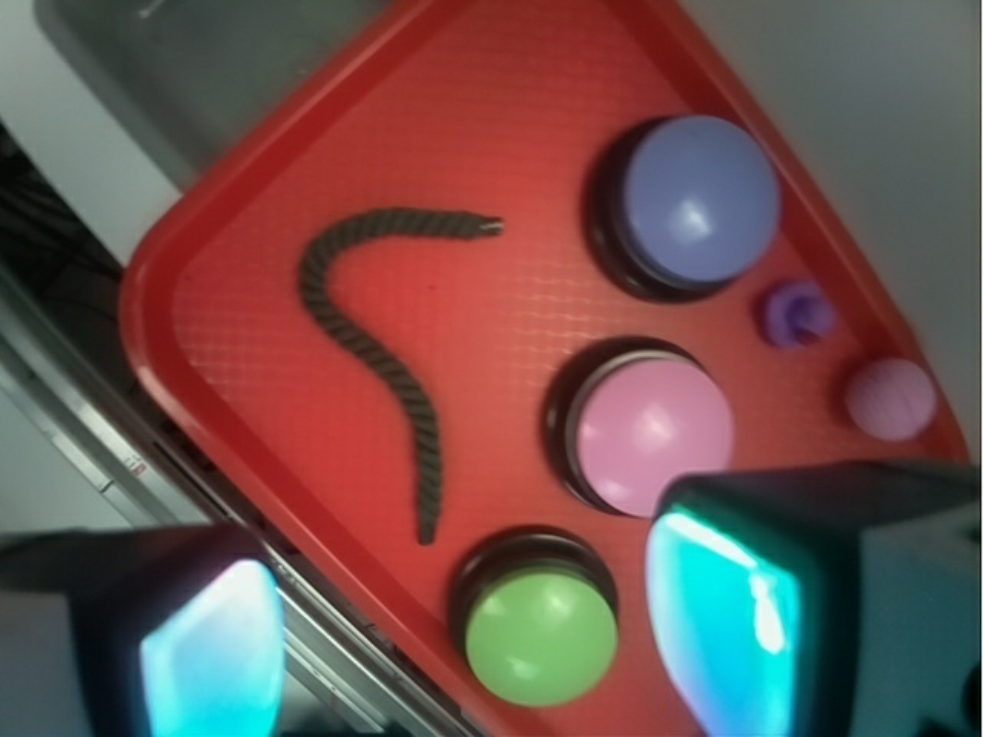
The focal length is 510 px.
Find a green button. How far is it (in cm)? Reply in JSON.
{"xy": [541, 641], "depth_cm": 22.2}
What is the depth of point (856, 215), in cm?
24.8
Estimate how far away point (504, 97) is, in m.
0.231
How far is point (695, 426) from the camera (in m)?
0.214
